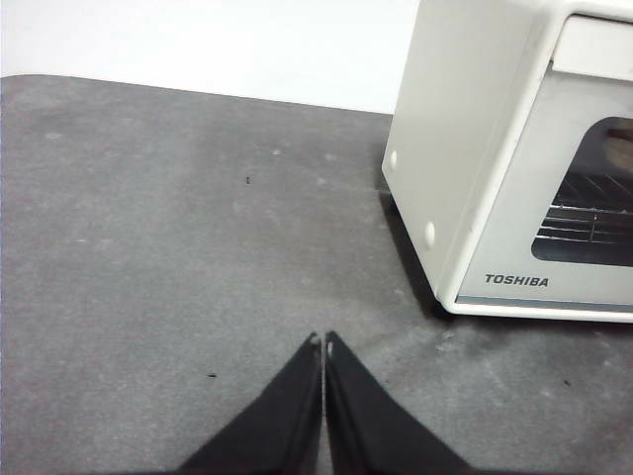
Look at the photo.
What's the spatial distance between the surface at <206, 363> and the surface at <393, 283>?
15.2 cm
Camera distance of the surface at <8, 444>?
20.3 cm
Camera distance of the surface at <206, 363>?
25.6 cm
